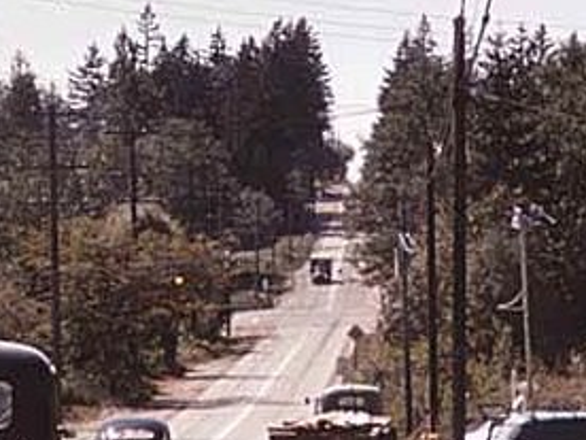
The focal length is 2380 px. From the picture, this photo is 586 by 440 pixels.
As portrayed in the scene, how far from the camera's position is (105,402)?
253 feet

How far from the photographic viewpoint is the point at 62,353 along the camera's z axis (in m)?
73.0

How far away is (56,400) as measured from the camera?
742 inches

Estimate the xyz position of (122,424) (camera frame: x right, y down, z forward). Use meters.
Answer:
(-3.37, 4.02, 46.88)

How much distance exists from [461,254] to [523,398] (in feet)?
99.9

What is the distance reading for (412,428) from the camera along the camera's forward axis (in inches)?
3118

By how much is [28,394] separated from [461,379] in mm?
22157

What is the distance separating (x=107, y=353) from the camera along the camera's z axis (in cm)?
7921

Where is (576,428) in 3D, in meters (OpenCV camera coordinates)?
(5.60, 4.11, 46.72)

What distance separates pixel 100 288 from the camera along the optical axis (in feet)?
257

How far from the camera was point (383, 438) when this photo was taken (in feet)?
186

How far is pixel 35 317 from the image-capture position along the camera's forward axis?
7273 cm

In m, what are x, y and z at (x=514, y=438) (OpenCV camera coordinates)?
(4.48, 4.42, 47.81)

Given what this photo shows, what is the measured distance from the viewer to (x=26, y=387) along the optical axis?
18624 millimetres

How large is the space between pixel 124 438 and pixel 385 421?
13848mm
